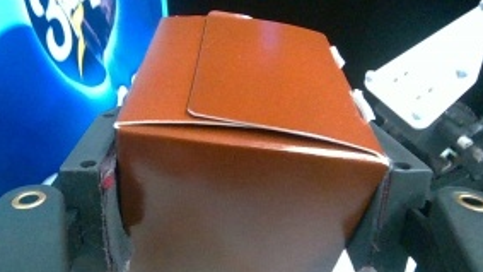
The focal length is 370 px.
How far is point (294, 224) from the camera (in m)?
0.08
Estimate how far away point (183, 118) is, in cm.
7.4
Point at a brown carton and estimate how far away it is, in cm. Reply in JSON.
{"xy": [251, 159], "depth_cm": 7.3}
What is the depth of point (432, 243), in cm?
6.8
